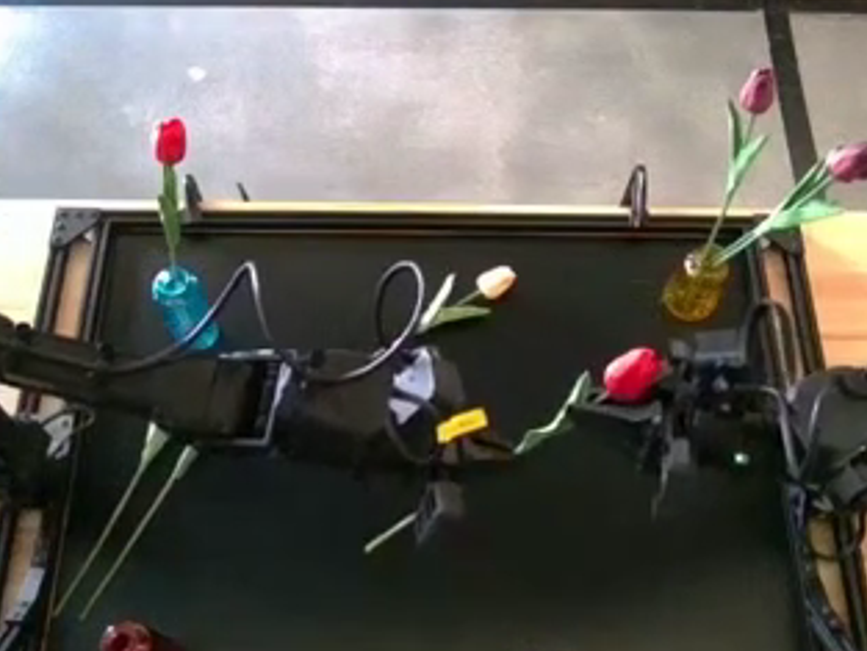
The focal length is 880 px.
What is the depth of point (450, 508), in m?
0.647
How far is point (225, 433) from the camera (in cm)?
65.4
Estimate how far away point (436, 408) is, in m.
0.662
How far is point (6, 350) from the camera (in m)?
0.644
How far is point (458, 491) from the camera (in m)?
0.660
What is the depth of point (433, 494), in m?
0.659
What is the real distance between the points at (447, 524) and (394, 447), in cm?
7.7
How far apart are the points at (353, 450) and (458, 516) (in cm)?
9.8
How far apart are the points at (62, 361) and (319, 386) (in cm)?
20.0
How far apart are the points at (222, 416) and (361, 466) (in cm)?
11.8
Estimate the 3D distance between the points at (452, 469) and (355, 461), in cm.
7.7
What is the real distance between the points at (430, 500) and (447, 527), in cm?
2.4
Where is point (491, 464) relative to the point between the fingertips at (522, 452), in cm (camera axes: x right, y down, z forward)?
-2.7, 0.8, -1.2
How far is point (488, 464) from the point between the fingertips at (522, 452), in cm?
3.4
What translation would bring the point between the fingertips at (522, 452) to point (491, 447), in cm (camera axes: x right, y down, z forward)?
-2.8, -0.7, -2.2
